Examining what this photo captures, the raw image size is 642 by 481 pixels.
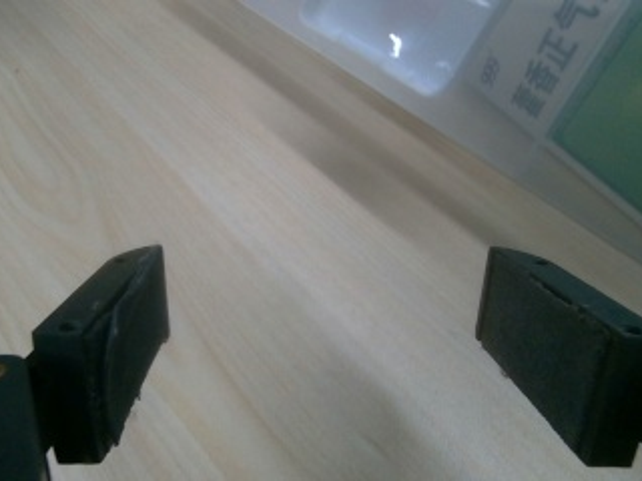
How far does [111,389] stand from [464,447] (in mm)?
117

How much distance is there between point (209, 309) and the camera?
0.533ft

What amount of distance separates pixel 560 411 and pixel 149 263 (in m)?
0.080

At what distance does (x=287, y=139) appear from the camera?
20.7 centimetres

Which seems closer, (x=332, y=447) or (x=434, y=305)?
(x=332, y=447)

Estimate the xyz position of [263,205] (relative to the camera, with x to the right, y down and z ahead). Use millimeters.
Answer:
(-25, -15, 187)

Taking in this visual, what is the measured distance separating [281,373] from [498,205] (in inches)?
4.47

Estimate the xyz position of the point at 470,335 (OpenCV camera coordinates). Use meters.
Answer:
(0.053, 0.034, 0.161)

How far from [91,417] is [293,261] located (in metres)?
0.115

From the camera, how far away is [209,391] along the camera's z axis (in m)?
0.147

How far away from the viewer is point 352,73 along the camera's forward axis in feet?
0.756

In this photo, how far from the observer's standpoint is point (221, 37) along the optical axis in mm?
245

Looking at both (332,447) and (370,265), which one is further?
(370,265)

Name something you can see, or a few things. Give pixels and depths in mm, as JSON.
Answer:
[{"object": "box wall", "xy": [420, 41], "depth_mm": 148}]

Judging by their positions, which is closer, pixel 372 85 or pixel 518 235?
pixel 518 235

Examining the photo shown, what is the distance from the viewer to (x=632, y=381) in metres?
0.070

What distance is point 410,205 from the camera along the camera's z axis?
0.619 feet

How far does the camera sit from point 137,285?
79 mm
